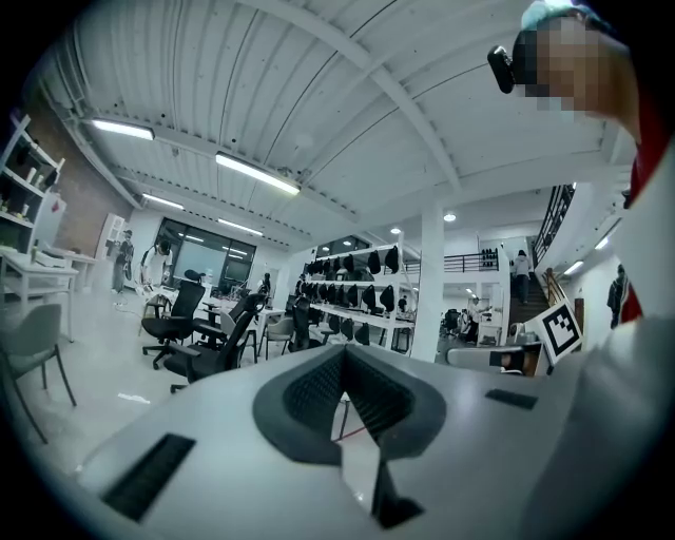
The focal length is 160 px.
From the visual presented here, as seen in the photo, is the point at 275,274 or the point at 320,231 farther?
the point at 275,274

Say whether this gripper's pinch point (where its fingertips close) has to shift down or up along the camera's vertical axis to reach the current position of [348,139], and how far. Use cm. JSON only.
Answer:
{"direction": "up", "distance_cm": 151.6}

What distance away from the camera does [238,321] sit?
0.962m

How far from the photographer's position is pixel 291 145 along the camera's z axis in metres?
1.664

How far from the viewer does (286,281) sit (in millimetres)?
4937

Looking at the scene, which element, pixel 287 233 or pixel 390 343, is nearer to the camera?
pixel 390 343

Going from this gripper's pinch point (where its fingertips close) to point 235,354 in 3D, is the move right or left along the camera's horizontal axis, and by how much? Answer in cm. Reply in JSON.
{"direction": "left", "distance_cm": 85.6}

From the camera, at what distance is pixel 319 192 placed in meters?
2.588

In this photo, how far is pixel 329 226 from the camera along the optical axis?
150.93 inches

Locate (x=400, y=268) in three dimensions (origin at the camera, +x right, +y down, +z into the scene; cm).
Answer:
(60.0, 0.2, 154.4)

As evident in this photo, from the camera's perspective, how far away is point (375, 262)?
1783mm

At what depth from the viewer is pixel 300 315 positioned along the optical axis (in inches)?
82.86

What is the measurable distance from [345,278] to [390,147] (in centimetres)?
186.1

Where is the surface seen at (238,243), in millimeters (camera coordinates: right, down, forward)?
(-2967, -735, 4159)

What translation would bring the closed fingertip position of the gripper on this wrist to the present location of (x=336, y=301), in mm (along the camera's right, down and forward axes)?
(-58, 398, 2039)

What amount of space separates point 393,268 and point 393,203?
4.766 ft

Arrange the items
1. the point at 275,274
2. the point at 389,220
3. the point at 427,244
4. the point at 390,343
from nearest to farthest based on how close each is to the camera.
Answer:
the point at 390,343
the point at 427,244
the point at 389,220
the point at 275,274

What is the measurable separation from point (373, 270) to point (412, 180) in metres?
1.413

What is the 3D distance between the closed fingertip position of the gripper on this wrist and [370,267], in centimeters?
172.5

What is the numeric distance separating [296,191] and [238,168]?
826 mm

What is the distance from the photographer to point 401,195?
2.318m

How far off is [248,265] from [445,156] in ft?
16.480

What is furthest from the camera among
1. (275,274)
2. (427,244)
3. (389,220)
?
(275,274)

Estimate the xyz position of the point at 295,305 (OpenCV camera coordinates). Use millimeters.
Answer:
(-622, 517, 2135)

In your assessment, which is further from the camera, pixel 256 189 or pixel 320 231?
pixel 320 231

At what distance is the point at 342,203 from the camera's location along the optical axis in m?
2.815

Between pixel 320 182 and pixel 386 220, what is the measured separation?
1.263 metres
